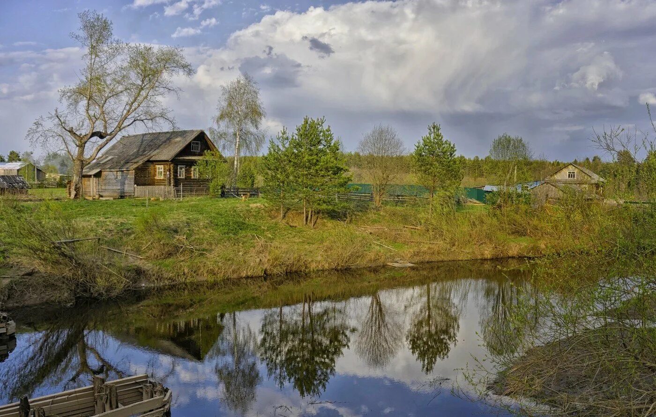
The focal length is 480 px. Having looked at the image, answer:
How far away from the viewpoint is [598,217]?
30.8 ft

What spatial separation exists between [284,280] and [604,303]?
53.0 ft

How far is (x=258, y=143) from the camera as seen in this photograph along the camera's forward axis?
154ft

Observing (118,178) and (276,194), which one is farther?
(118,178)

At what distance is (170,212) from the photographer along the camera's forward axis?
27719 mm

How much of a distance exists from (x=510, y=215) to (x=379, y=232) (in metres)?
8.03

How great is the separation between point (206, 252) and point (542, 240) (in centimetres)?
1908

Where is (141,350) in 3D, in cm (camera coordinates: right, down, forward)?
(-529, 405, 1351)

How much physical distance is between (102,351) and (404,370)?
8.39 metres

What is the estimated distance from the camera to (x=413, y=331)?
15.8 metres

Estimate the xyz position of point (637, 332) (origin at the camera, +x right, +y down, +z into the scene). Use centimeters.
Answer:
(477, 192, 732)

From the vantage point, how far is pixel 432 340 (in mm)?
14820

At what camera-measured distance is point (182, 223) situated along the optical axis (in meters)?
25.4

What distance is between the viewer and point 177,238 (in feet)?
72.5

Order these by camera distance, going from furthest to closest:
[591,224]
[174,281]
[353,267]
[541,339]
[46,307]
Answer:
[353,267] → [174,281] → [46,307] → [541,339] → [591,224]

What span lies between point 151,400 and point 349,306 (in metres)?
10.7

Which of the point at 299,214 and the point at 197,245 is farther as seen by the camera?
the point at 299,214

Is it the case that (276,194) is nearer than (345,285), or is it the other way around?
(345,285)

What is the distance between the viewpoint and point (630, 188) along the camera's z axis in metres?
8.80

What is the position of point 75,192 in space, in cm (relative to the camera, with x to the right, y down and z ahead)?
(-1872, -122, 3528)

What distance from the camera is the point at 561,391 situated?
31.3 feet

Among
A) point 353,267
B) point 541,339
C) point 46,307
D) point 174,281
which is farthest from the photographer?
point 353,267

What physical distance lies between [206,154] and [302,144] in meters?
12.6
